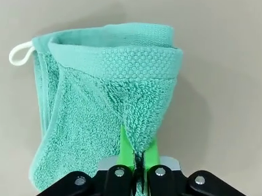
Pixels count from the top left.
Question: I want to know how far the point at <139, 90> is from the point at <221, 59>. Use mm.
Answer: Roughly 132 mm.

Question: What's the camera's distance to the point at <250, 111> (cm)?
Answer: I'd say 22.8 cm.

